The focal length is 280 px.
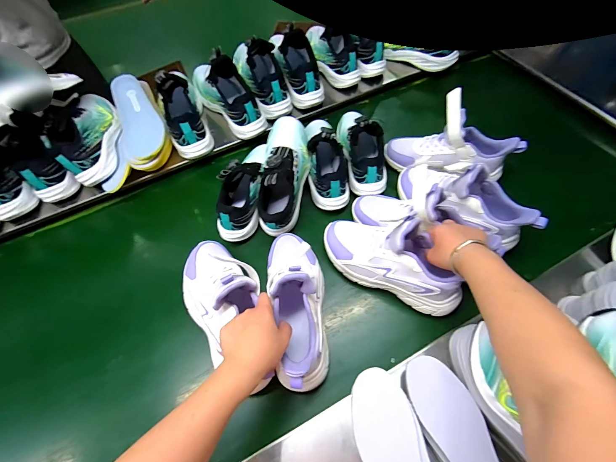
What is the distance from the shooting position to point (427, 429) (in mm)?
362

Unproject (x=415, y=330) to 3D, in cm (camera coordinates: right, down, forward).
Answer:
(17.7, 16.5, 46.4)

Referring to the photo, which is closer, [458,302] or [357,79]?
[458,302]

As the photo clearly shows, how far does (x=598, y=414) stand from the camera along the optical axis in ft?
0.564

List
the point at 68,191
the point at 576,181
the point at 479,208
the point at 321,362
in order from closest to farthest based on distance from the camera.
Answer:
the point at 321,362, the point at 479,208, the point at 68,191, the point at 576,181

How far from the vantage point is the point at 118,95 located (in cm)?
60.2

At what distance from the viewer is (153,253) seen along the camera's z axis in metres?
0.570

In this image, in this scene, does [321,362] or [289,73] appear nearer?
[321,362]

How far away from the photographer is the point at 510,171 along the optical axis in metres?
0.760

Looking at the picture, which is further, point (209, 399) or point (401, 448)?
point (401, 448)

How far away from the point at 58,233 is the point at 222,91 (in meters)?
0.471

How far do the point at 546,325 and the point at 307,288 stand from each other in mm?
259

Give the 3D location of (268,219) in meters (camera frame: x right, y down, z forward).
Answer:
(-0.071, -0.022, 0.508)

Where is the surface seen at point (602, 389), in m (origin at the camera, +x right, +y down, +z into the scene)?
(0.191, 0.103, 0.183)

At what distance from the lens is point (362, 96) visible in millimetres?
754

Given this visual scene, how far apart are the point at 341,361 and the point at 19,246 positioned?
692mm

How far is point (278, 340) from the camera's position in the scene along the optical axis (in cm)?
34.6

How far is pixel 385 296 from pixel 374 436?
0.209m

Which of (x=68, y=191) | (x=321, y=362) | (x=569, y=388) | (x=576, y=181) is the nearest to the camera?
(x=569, y=388)

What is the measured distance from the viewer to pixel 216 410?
0.893ft

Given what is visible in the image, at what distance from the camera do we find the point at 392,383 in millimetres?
370

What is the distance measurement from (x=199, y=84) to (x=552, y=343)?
796mm

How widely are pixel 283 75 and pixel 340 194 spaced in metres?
0.339
